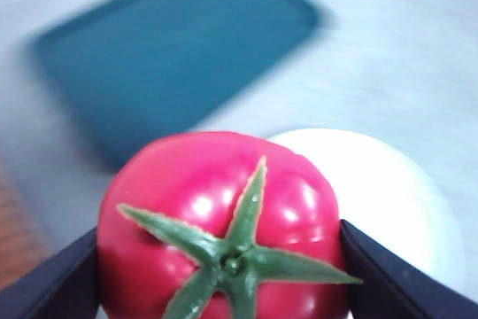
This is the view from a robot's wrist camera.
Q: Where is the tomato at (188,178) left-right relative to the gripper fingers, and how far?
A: Left by 0.4 in
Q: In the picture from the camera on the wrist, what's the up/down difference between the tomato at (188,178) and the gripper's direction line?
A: Up by 0.8 in
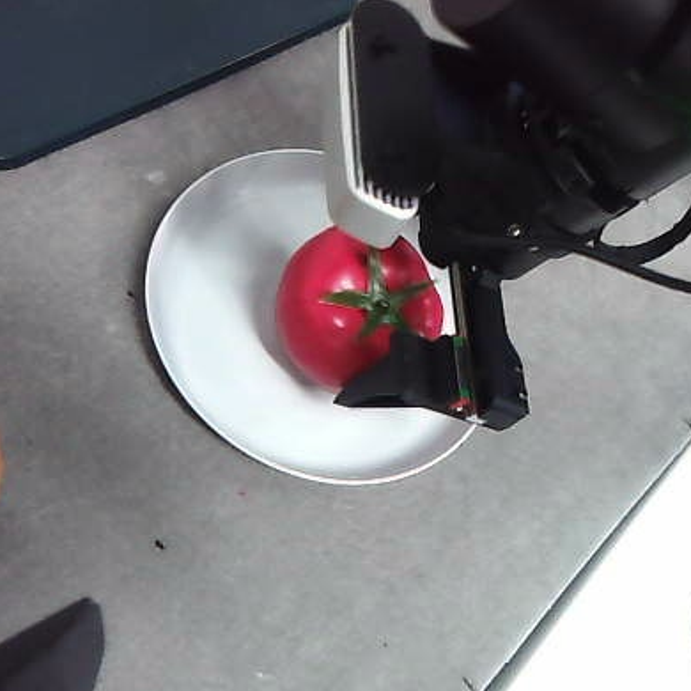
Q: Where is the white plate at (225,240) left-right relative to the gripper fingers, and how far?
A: Left by 3.6 in
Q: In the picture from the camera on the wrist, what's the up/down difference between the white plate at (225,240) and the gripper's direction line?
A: Up by 0.5 in
